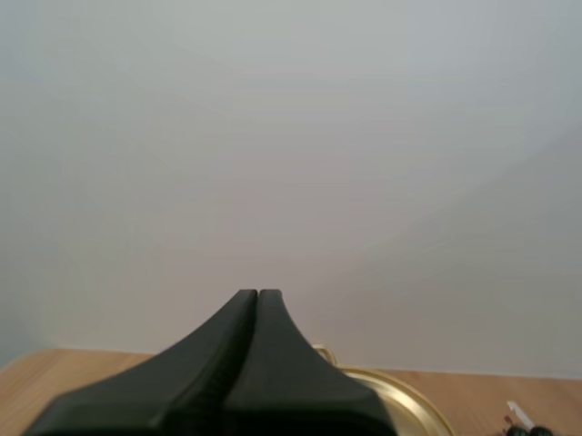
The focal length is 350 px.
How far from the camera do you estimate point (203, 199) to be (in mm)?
476

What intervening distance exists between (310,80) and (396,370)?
17.03 inches

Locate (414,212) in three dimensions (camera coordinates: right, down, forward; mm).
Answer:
(158, -5, 476)

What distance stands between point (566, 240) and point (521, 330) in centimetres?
14.3

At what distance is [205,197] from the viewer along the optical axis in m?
0.475

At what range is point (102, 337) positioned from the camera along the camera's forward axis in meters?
0.517

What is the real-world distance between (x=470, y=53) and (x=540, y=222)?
0.245 meters

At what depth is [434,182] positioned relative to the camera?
0.467 m

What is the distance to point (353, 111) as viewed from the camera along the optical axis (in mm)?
450

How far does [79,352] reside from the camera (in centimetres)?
53.6

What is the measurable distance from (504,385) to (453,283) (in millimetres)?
182

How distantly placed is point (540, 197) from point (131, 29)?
22.53 inches

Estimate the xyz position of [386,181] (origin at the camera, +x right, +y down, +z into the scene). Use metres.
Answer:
(0.117, -0.046, 0.468)

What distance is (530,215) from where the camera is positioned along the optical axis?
1.560 ft

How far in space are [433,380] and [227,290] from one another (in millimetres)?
332

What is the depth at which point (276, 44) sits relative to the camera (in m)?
0.435

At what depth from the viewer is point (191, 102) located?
449mm

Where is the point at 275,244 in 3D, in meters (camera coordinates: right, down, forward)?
(-0.029, 0.040, 0.487)
